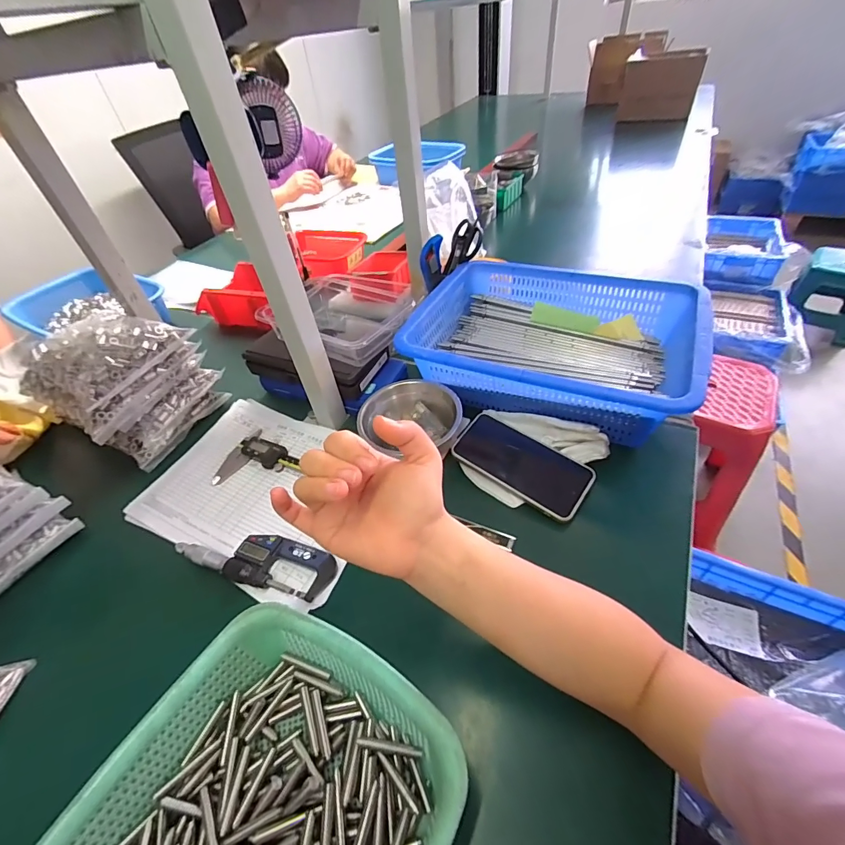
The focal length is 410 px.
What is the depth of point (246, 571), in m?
0.435
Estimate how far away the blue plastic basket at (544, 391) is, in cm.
55.5
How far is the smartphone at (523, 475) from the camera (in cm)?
48.2
